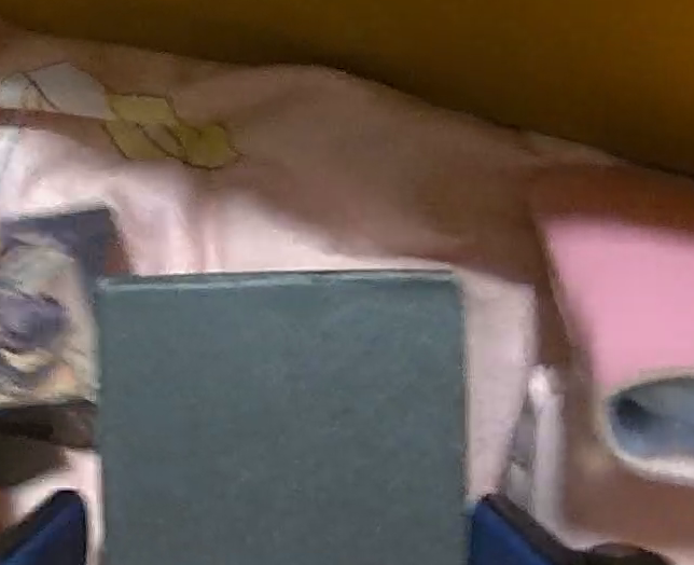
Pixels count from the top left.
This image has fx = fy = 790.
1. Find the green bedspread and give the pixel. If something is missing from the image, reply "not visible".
not visible
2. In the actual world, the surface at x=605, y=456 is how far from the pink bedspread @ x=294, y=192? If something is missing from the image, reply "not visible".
~0.102 m.
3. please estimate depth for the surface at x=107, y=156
~0.211 m.
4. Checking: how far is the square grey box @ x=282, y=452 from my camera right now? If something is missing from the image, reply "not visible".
~0.128 m.
